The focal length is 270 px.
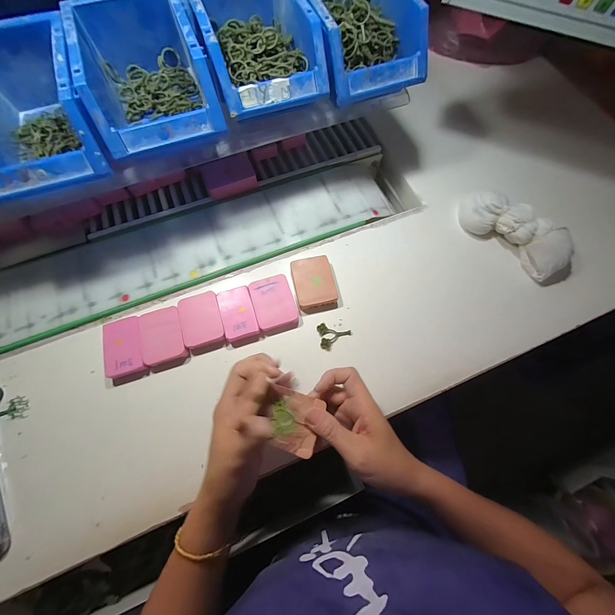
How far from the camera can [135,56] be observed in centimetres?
34.6

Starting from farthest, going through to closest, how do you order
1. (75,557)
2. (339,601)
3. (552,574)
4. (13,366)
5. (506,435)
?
(506,435), (13,366), (75,557), (552,574), (339,601)

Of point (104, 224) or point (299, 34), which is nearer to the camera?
point (299, 34)

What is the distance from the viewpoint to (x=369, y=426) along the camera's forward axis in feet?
0.84

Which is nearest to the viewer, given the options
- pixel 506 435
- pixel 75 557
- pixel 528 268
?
pixel 75 557

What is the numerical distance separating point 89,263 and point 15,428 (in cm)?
22.1

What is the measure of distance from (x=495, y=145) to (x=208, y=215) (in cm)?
51.0

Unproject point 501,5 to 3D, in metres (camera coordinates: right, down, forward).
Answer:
(0.222, -0.346, 0.311)

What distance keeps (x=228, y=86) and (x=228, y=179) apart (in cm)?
15.2

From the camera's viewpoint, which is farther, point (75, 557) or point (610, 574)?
point (610, 574)

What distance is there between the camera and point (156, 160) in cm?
32.8

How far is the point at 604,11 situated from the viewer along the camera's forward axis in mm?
291

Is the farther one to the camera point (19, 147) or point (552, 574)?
point (19, 147)

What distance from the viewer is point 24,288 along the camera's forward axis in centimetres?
37.5

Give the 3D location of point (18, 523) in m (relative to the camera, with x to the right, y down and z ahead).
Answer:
(-0.311, 0.233, 0.292)

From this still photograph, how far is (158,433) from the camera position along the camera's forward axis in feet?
1.11

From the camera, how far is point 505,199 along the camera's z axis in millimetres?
406

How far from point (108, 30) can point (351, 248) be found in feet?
1.29

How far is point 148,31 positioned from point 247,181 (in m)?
0.20

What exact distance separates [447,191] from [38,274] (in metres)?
0.62

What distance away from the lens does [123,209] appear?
432 millimetres

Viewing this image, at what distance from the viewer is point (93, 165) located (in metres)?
0.27

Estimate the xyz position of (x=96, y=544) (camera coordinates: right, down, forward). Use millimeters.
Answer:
(-226, 253, 290)
